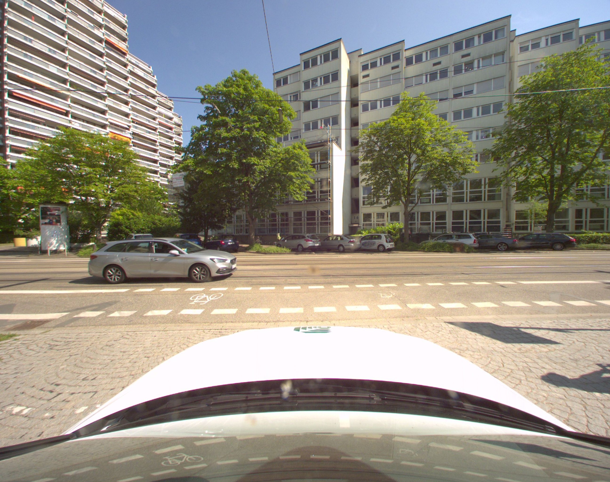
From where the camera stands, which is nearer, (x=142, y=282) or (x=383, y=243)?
(x=142, y=282)

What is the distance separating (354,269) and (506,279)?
4.87 meters

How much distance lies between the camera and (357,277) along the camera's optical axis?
305 inches

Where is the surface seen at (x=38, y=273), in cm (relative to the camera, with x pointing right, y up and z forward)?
(-1095, -137, 923)

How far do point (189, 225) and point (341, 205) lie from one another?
17.7 metres

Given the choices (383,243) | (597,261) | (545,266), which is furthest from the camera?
(383,243)

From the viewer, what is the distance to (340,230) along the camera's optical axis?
28819 millimetres

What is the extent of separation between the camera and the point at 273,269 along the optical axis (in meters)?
9.71

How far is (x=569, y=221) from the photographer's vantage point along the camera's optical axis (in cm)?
2725

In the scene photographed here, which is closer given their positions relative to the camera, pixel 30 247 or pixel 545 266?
pixel 545 266

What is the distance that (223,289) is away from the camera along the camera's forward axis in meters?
6.61

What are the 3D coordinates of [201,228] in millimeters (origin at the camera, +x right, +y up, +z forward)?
(-10904, 1115, 23162)

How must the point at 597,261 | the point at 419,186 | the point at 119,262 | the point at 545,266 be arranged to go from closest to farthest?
1. the point at 119,262
2. the point at 545,266
3. the point at 597,261
4. the point at 419,186

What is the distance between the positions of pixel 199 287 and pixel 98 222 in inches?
790

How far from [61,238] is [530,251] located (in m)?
36.9

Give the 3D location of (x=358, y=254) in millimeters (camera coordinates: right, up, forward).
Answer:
(3590, -1047, 16784)

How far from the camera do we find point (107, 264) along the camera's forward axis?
7249 mm

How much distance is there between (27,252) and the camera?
20.9m

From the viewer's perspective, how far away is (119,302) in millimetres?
5509

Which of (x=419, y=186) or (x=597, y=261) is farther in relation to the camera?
(x=419, y=186)

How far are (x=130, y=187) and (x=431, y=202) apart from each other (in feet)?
107

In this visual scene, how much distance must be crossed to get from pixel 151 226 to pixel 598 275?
30897 millimetres

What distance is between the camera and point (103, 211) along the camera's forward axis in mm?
19519
